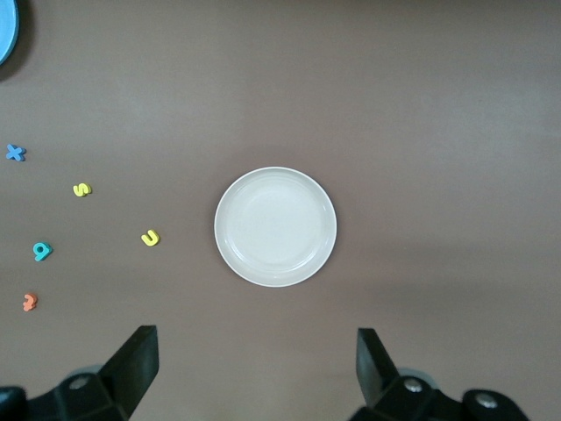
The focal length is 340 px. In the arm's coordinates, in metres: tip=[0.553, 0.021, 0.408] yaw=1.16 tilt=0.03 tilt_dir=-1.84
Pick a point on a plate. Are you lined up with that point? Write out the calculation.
Plate: pixel (275, 221)
Where the gripper would land: (281, 218)
Error right in the picture: about -0.009 m
Error up in the picture: about -0.005 m
Picture right, in the arm's axes = (cos(yaw), sin(yaw)) = (cos(1.16), sin(1.16)) = (0.399, 0.917)
Picture up, in the arm's axes = (-sin(yaw), cos(yaw)) = (-0.917, 0.399)
Move = error right * picture right + error up * picture up = -0.009 * (0.399, 0.917) + (-0.005) * (-0.917, 0.399) = (0.001, -0.010) m
Goal = tip + move = (0.553, 0.021) + (0.001, -0.010) = (0.554, 0.011) m
Distance to move = sqrt(0.001^2 + (-0.010)^2) = 0.010 m
Lined up (within 0.02 m)? 0.010 < 0.02, so yes
